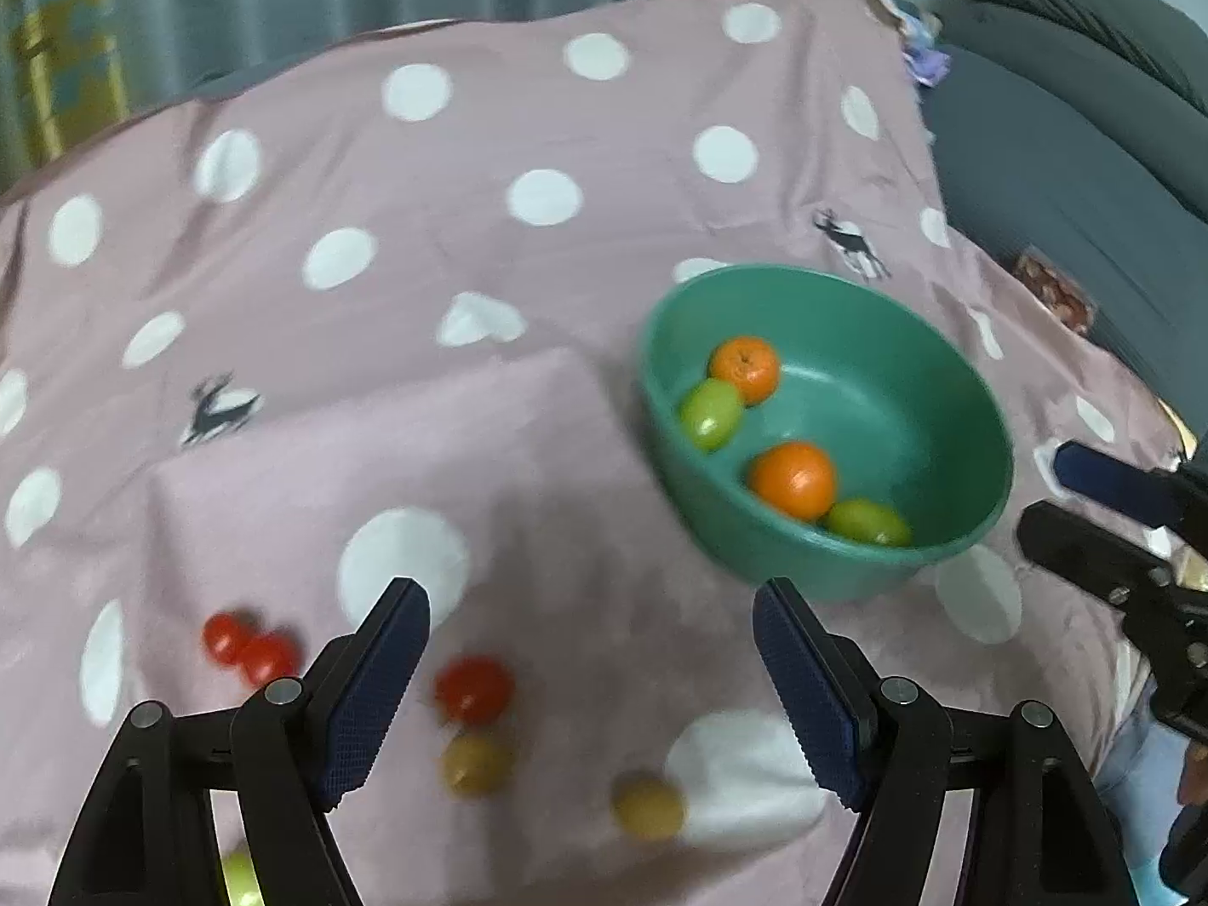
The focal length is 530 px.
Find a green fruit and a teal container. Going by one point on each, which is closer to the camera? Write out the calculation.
Green fruit: at (709, 414), depth ≈ 27.8 cm
Teal container: at (875, 387), depth ≈ 31.4 cm
Compare the depths: 27.8 < 31.4
Closer: green fruit
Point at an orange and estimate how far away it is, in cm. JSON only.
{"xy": [794, 475], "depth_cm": 24.0}
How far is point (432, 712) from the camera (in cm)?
19.8
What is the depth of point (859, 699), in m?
0.069
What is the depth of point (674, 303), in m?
0.268
